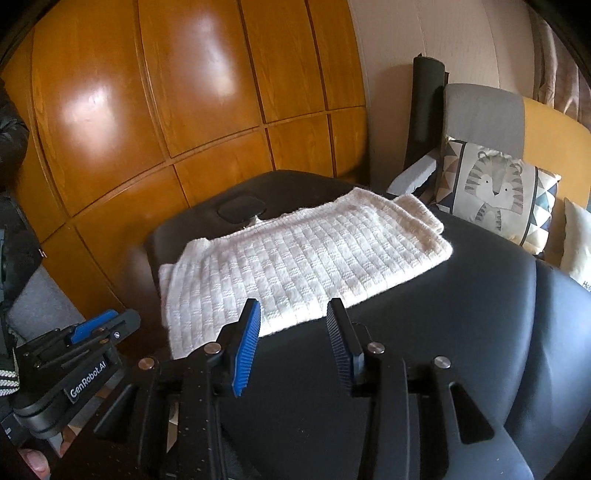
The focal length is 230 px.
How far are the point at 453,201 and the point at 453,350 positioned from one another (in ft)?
2.204

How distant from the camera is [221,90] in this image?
60.8 cm

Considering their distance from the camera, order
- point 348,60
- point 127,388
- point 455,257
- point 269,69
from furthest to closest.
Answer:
point 348,60, point 269,69, point 455,257, point 127,388

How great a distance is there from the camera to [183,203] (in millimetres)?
709

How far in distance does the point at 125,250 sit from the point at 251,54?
82.8cm

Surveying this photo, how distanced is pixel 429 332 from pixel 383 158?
123.3cm

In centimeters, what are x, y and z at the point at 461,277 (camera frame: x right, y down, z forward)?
(27.0, 5.2, 28.1)

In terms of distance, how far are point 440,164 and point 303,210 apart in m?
0.672

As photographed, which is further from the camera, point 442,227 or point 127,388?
point 442,227

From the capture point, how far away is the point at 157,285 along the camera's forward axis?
0.399m

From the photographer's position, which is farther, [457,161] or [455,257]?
[457,161]

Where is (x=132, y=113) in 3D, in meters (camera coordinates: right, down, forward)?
(-0.472, -0.390, 0.462)

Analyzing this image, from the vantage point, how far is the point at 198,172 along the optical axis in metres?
0.699

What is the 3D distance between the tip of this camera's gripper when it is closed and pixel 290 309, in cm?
14.8

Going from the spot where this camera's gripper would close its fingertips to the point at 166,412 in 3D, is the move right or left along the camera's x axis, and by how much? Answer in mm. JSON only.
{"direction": "left", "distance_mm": 47}

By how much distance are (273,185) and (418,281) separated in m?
0.527

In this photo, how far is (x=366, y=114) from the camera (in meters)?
1.108

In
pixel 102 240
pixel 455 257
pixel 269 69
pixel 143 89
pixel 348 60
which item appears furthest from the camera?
pixel 348 60

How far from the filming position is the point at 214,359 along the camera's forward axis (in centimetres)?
7.4

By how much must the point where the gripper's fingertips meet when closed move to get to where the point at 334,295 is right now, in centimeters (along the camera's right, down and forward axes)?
(5.3, 2.8, 15.1)

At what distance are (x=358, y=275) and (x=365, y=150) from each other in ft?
3.824

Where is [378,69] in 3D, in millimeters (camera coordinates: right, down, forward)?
(479, -963, 901)

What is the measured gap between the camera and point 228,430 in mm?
176

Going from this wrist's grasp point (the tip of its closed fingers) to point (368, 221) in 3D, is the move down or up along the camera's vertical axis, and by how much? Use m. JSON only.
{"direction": "up", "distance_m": 0.075}

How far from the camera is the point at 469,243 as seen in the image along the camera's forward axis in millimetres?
330

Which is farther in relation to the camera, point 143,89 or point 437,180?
point 437,180

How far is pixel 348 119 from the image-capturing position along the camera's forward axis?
1036mm
